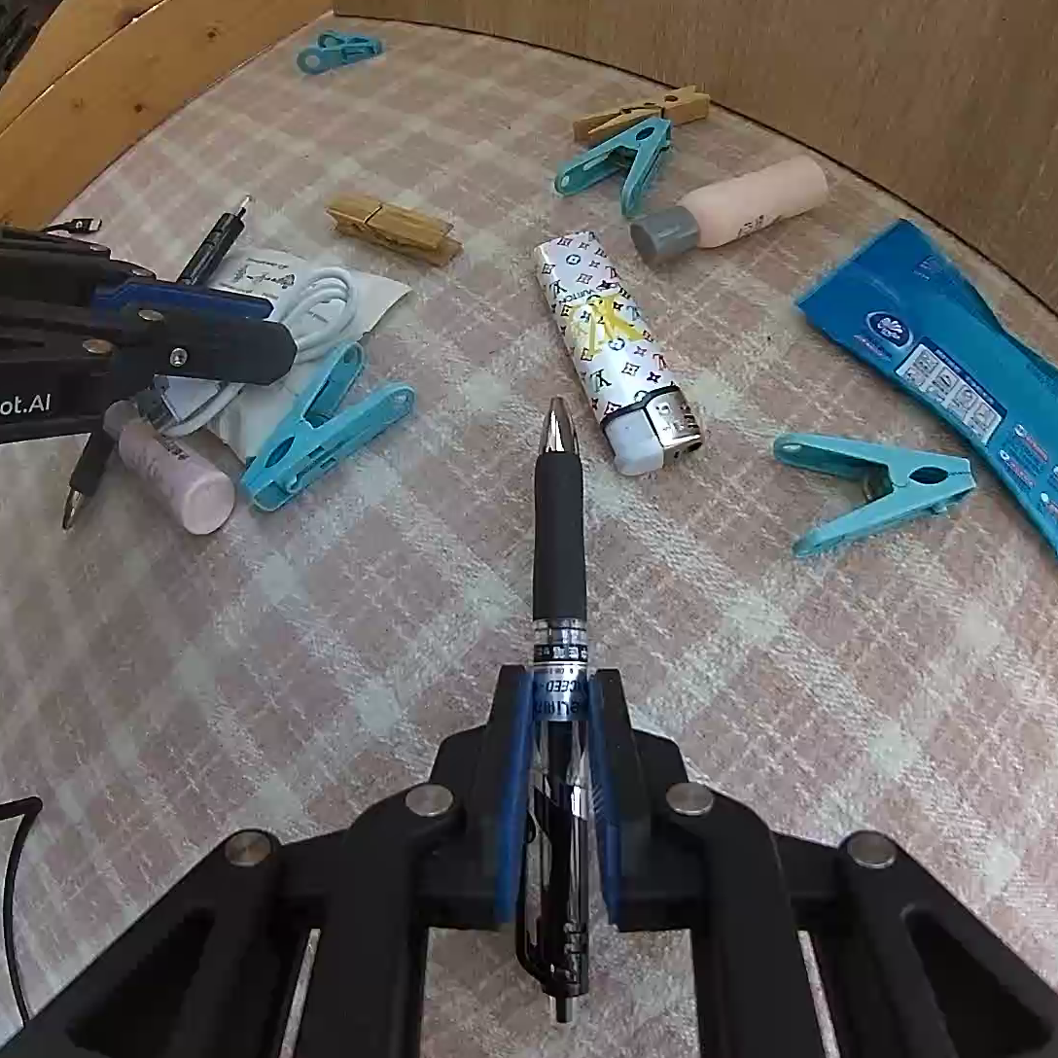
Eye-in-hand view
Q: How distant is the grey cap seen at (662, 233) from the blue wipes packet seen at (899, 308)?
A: around 7.7 centimeters
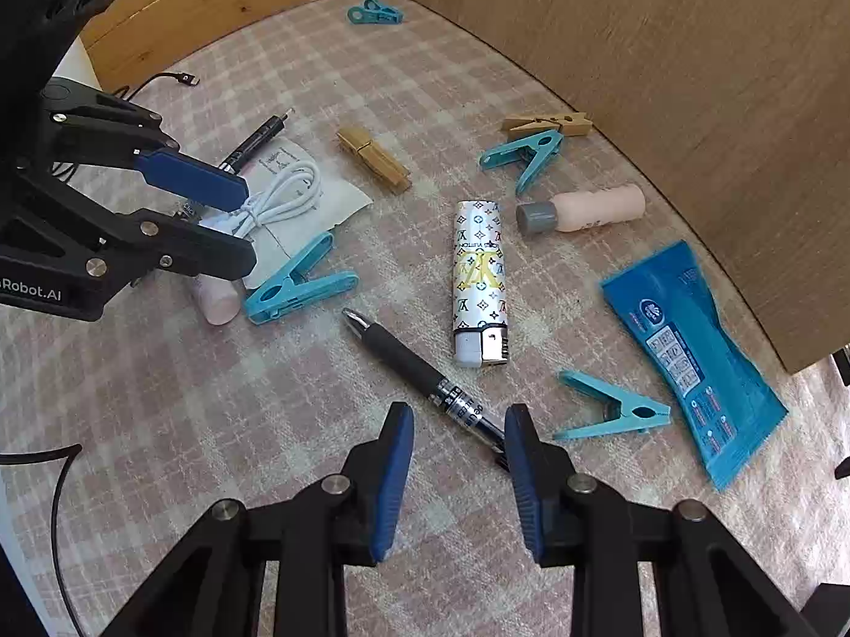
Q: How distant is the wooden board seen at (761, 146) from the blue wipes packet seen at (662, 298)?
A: around 10.2 centimeters
